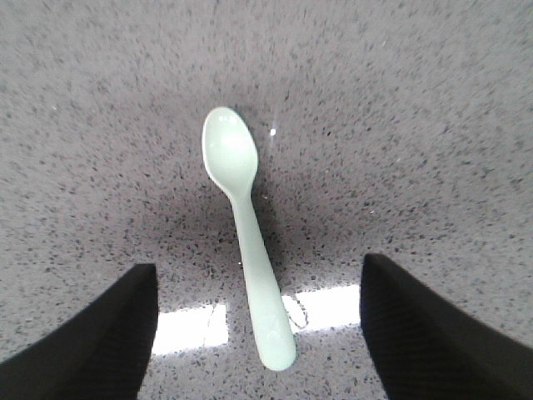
Query: From fingertips to the spoon, what's the distance?
A. 3.2 inches
B. 10.1 inches
C. 5.6 inches
Result: C
